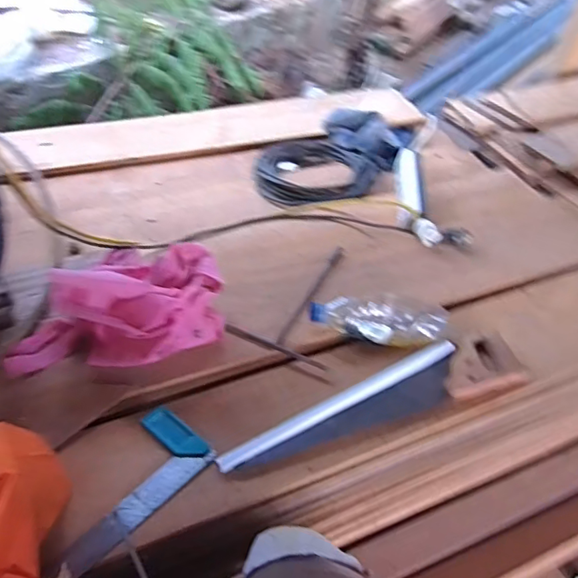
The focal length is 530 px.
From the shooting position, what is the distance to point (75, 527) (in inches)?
23.75

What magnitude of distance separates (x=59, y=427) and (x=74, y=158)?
33.11 inches

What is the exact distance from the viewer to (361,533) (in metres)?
0.841

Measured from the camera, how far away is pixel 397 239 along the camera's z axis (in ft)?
3.529

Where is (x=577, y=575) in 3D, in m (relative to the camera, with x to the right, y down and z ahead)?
(0.542, 0.540, 0.970)

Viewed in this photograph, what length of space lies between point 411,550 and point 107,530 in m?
0.546

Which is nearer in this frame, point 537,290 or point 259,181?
point 537,290

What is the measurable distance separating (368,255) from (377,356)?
240 millimetres

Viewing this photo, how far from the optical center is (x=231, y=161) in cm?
137.6

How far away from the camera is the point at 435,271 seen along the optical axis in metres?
1.011

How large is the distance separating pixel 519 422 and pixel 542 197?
631mm

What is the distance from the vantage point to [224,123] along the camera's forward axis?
1.439 m

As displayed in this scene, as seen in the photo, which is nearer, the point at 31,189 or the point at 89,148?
the point at 31,189

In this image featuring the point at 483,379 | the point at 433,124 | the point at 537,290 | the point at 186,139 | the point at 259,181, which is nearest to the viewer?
the point at 483,379

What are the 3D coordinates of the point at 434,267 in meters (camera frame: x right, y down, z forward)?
(0.272, -0.037, 1.017)

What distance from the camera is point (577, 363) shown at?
904 millimetres

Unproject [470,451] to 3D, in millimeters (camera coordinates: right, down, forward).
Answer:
(296, 266, 854)

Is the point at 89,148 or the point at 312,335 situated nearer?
the point at 312,335

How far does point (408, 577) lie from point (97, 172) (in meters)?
1.103

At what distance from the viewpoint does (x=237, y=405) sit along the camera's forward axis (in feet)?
2.481

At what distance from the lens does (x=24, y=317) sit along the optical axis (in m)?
0.835

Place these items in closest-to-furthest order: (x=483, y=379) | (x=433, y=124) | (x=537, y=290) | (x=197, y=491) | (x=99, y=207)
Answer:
(x=197, y=491), (x=483, y=379), (x=537, y=290), (x=99, y=207), (x=433, y=124)

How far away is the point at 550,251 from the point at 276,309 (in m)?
0.605
